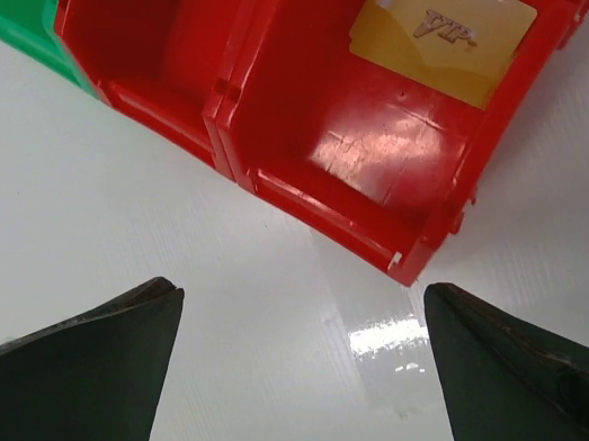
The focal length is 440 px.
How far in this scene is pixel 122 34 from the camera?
0.924 feet

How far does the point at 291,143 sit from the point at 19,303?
0.33 meters

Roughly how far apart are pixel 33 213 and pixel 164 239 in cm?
14.4

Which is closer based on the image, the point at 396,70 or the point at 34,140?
the point at 396,70

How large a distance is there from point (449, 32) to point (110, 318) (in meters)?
0.22

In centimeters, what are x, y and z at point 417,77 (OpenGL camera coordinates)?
(6.9, 8.1, -24.6)

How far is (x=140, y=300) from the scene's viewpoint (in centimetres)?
11.4

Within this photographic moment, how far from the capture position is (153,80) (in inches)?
12.33

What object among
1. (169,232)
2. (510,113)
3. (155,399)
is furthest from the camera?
(169,232)

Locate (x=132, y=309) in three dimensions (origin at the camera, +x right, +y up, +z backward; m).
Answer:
(-0.039, -0.022, -0.108)

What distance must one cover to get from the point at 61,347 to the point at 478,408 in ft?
0.30

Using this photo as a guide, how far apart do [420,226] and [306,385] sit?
0.15m

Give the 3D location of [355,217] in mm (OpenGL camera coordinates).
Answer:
(33, 1, -238)

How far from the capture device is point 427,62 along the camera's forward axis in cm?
24.2

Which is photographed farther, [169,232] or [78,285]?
[78,285]

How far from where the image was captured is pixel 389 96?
10.08 inches

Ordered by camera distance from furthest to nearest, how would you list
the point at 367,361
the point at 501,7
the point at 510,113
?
the point at 367,361, the point at 501,7, the point at 510,113

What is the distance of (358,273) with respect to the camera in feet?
0.94

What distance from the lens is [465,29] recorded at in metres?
0.23

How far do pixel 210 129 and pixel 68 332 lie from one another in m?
0.15

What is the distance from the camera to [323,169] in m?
0.28

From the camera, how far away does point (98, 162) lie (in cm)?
35.8

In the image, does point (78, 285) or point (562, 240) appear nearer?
point (562, 240)
